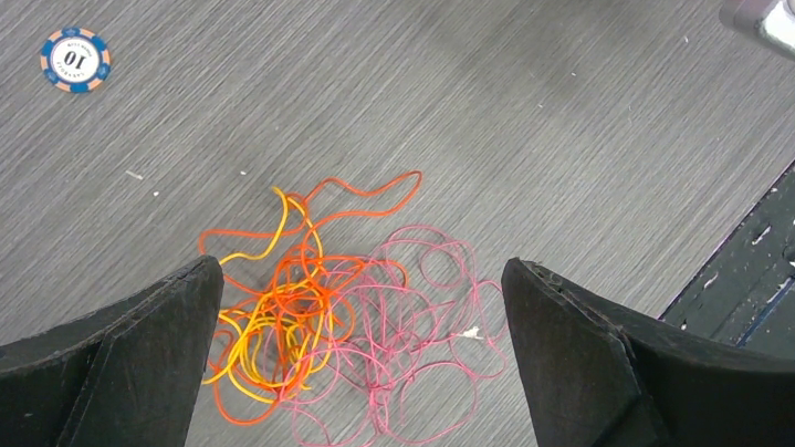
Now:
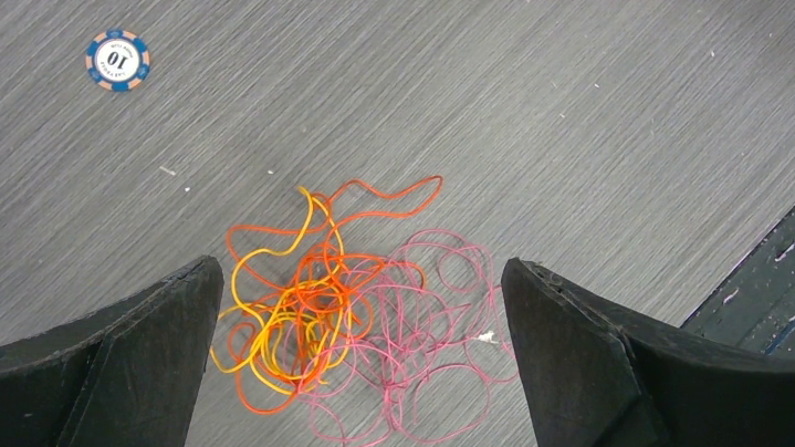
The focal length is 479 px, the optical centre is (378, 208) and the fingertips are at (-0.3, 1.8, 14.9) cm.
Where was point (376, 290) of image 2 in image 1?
[357, 290]
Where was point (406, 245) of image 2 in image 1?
[386, 242]
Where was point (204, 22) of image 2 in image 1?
[166, 18]
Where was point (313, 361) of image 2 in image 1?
[295, 366]
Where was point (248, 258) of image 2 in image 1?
[223, 263]
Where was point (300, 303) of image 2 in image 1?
[279, 308]
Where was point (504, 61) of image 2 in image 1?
[480, 51]
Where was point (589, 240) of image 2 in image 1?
[571, 231]
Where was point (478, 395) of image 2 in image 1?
[465, 392]
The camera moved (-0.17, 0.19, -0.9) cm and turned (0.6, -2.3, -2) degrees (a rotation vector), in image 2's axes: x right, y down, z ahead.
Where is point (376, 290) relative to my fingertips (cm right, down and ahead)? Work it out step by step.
In image 1: (357, 290)
Lens distortion: small
Without the rotation = (357, 290) rotated by (-0.6, 2.3, 2) degrees = (373, 295)
Parallax in y = 295 − 290 = 5 px, too small to triangulate
Estimated depth ≈ 32.9 cm
Right of the camera = (x − centre x) × depth ÷ focal length = (376 − 378) × 32.9 ÷ 479 = -0.1 cm
Down from the camera = (y − centre y) × depth ÷ focal length = (290 − 208) × 32.9 ÷ 479 = 5.6 cm
Offset = (right, down, depth) − fingertips = (-0.1, 5.6, 32.9) − (-0.3, 1.8, 14.9) = (0.2, 3.8, 18.0) cm
If I closed now, would that point be between the fingertips? no
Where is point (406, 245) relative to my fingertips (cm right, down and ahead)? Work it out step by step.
In image 1: (386, 242)
Lens distortion: small
Without the rotation = (386, 242) rotated by (-0.6, 2.3, 2) degrees = (404, 248)
Parallax in y = 248 − 245 = 3 px, too small to triangulate
Estimated depth ≈ 33.1 cm
Right of the camera = (x − centre x) × depth ÷ focal length = (406 − 378) × 33.1 ÷ 479 = 1.9 cm
Down from the camera = (y − centre y) × depth ÷ focal length = (245 − 208) × 33.1 ÷ 479 = 2.6 cm
Offset = (right, down, depth) − fingertips = (1.9, 2.6, 33.1) − (-0.3, 1.8, 14.9) = (2.2, 0.8, 18.2) cm
If I closed now, would that point be between the fingertips? no
